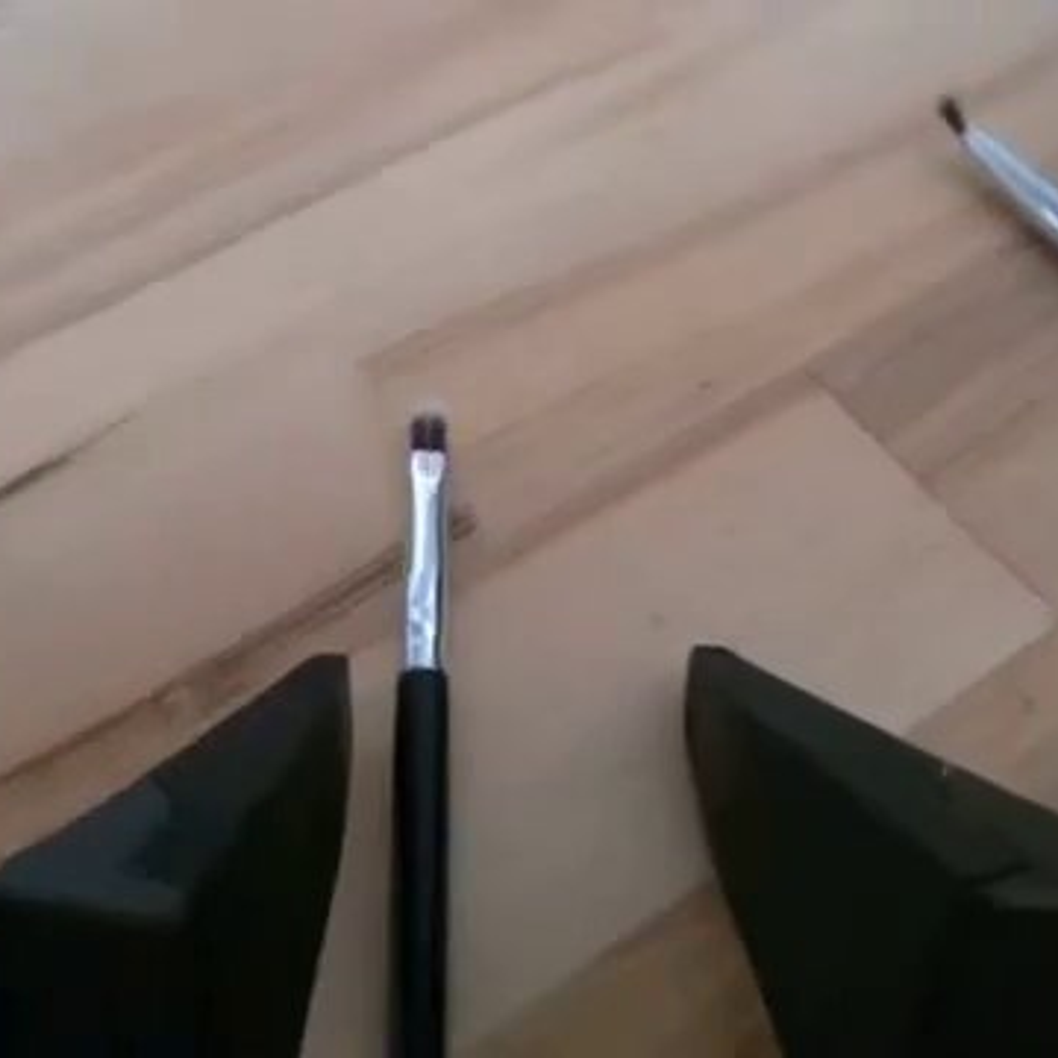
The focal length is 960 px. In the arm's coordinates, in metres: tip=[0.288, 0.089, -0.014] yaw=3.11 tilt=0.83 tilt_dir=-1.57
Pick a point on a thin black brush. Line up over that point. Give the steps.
Thin black brush: at (421, 739)
Going straight down, the gripper lands at: (525, 703)
Gap right in the image ≈ -0.012 m
Gap up in the image ≈ -0.005 m
Image right, in the arm's axes = (cos(yaw), sin(yaw)) = (cos(3.11), sin(3.11)) = (-1.000, 0.032)
Image up, in the arm's axes = (-sin(yaw), cos(yaw)) = (-0.032, -1.000)
Move = gap right * image right + gap up * image up = -0.012 * (-1.000, 0.032) + (-0.005) * (-0.032, -1.000) = (0.012, 0.005) m
New position = tip + move = (0.288, 0.089) + (0.012, 0.005) = (0.300, 0.094) m
Distance to move = sqrt(0.012^2 + 0.005^2) = 0.013 m
Already lined up (within 0.02 m)? 0.013 < 0.02, so yes
